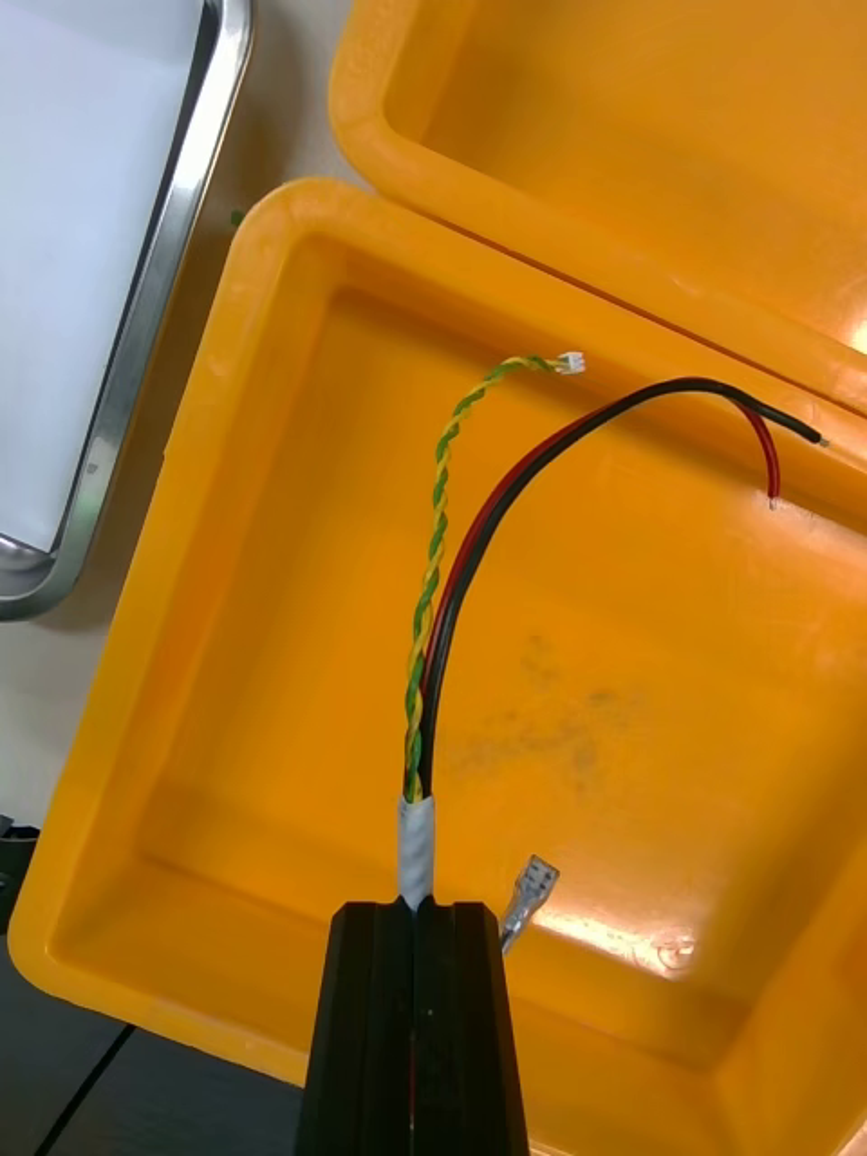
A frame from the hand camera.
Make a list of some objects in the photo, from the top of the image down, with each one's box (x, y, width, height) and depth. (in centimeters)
- silver metal tray: [0, 0, 253, 620], 27.9 cm
- orange plastic bin: [331, 0, 536, 412], 25.3 cm
- orange plastic bin: [11, 182, 856, 974], 29.9 cm

